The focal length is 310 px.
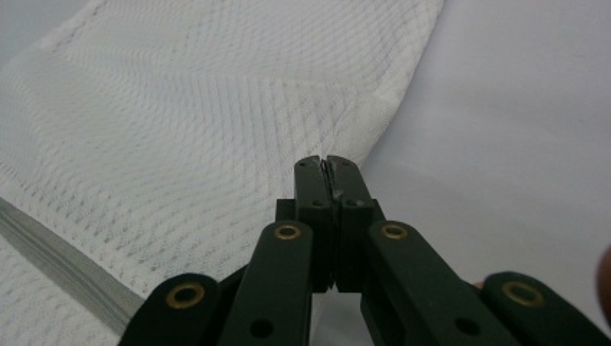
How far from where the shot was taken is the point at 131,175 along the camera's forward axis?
16.7 cm

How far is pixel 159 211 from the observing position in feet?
0.471

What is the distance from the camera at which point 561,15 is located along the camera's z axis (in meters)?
0.139

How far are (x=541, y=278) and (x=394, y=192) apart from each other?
5.3 cm

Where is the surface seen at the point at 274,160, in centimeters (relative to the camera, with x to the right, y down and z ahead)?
(-1.3, -0.5, 13.8)

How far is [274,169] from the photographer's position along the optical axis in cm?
13.5

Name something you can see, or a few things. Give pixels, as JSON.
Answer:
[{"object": "mesh", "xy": [179, 123]}]

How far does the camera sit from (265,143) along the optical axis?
0.146 metres

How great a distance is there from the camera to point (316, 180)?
0.088 m

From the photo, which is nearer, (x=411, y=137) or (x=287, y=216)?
(x=287, y=216)

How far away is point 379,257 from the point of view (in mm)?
63

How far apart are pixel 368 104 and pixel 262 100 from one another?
0.187ft

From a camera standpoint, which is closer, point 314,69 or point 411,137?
point 411,137

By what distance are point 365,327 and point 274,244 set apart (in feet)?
0.198

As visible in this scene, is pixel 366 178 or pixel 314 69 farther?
pixel 314 69

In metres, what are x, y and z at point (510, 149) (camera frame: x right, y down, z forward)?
(0.078, -0.009, 0.118)

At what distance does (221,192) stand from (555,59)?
0.153 meters

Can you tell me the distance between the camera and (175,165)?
0.164m
